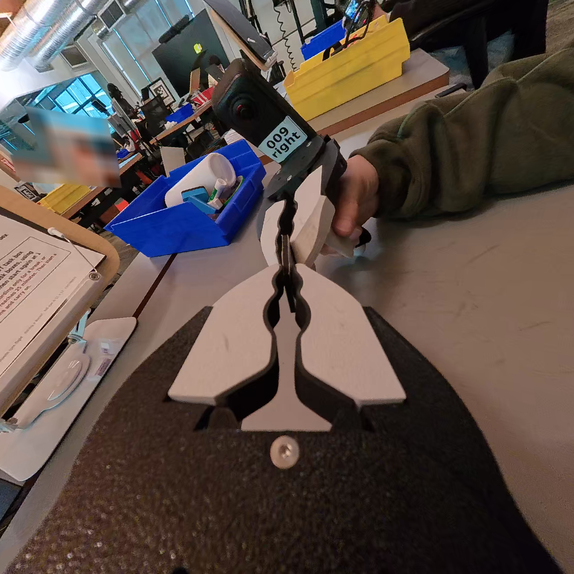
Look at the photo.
Which of the printed sheet located at (46, 279) or the yellow bin located at (341, 80) is the shorter distance from the camera?

printed sheet

Give the depth of the blue bin located at (186, 223) relative to the camera. (in metres)

0.41

How far into the scene is the thin flat card located at (285, 253), counting from the camera? (in metres)

0.14

In three-dimensional space, how far apart are the thin flat card located at (285, 253) and point (13, 30)? (in metres)

7.70

Point (399, 53) and point (519, 29): which is further from the camera?

point (519, 29)

Tell me if the grey table located at (465, 310) is beyond 0.1 m from the camera.

yes

